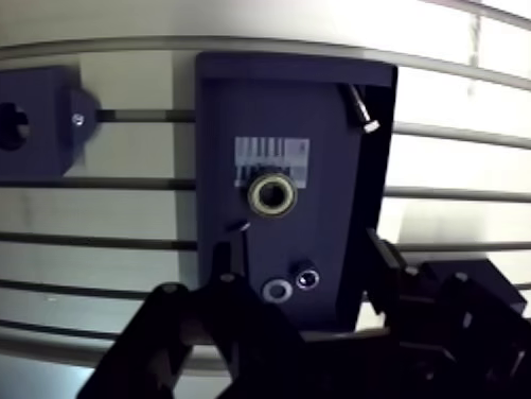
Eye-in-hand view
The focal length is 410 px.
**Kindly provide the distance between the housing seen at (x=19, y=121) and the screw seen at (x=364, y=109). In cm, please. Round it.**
24 centimetres

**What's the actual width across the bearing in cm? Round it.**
3 centimetres

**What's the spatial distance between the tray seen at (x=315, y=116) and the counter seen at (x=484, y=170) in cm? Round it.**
16 centimetres

